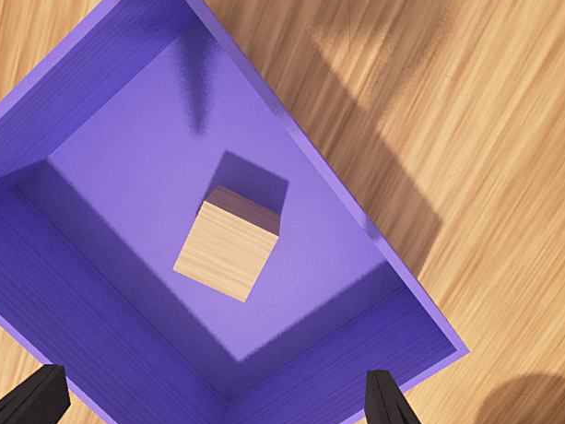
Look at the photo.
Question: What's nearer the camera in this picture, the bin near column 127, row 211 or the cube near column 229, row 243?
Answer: Pretty sure it's the cube.

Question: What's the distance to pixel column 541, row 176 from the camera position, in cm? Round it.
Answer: Approximately 22 cm.

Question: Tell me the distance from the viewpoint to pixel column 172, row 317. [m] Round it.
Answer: It's 0.24 m away.

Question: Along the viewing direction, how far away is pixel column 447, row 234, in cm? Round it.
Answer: The camera is 23 cm from pixel column 447, row 234.

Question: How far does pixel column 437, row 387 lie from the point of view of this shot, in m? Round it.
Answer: Roughly 0.26 m from the viewpoint.

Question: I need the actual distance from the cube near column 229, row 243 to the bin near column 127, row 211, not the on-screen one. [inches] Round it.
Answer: The distance is about 3 in.

